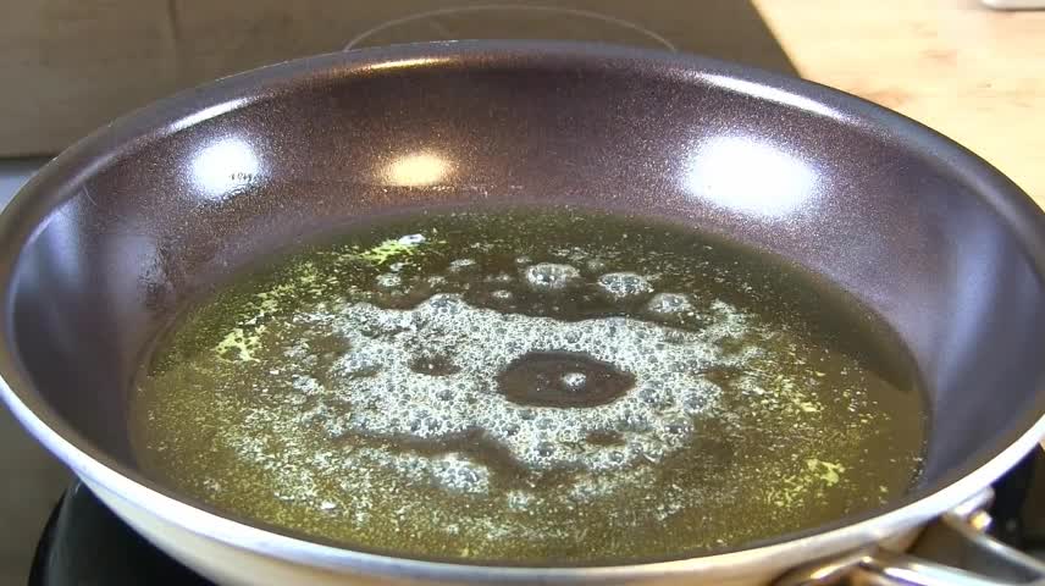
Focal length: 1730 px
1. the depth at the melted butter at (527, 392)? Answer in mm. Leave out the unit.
449
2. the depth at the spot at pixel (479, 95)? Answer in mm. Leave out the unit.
531
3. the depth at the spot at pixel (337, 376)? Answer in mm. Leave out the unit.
452
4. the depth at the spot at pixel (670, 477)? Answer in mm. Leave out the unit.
422
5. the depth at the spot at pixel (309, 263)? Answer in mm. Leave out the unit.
501
